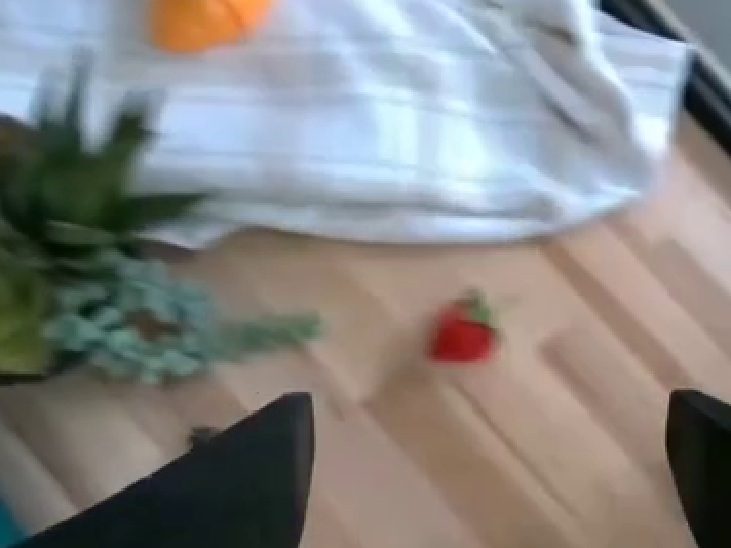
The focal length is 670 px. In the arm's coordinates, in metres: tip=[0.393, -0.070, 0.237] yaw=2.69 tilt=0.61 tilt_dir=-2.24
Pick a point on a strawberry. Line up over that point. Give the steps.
Strawberry: pixel (467, 333)
Spot straight below the gripper: (388, 450)
Gap right in the image ≈ 0.037 m
Gap up in the image ≈ 0.058 m
Image right, in the arm's axes = (cos(yaw), sin(yaw)) = (cos(2.69), sin(2.69)) = (-0.900, 0.436)
Image up, in the arm's axes = (-sin(yaw), cos(yaw)) = (-0.436, -0.900)
Move = gap right * image right + gap up * image up = 0.037 * (-0.900, 0.436) + 0.058 * (-0.436, -0.900) = (-0.059, -0.036) m
New position = tip + move = (0.393, -0.070) + (-0.059, -0.036) = (0.334, -0.106) m
Length of the move = sqrt((-0.059)^2 + (-0.036)^2) = 0.069 m
Lined up to begin with (within 0.02 m)? 0.069 >= 0.02, so no
